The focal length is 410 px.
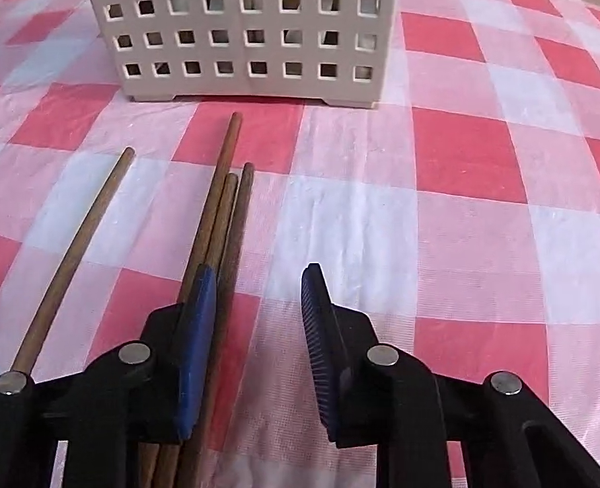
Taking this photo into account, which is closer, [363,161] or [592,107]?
[363,161]

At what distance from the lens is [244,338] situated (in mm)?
140

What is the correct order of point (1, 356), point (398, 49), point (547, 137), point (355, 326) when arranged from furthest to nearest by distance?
point (398, 49)
point (547, 137)
point (1, 356)
point (355, 326)

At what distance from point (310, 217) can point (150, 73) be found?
0.372 feet

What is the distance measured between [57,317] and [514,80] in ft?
0.917

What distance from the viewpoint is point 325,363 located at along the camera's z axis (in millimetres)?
86

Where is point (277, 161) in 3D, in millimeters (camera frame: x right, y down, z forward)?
(-10, -37, 182)

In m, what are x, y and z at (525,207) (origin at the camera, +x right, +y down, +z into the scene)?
(0.105, -0.013, 0.169)

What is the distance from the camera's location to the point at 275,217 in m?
0.166

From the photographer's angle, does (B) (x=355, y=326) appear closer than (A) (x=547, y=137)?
Yes

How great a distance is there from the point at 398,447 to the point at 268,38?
16.8 centimetres

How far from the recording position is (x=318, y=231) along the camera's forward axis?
16.3cm

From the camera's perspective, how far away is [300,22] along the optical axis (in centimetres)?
15.9

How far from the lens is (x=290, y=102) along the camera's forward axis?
20.3cm

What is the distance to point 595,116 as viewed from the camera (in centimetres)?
20.6

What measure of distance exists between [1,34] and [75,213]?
0.908ft

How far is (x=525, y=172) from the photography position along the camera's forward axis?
0.590 feet

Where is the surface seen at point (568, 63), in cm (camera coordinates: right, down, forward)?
(20.7, -12.3, 23.6)

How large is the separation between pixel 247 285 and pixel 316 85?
0.105m

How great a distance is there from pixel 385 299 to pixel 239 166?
0.087 m

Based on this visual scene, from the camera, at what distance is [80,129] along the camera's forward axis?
0.641ft

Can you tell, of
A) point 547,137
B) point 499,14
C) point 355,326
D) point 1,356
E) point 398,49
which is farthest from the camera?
point 499,14

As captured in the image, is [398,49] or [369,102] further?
[398,49]
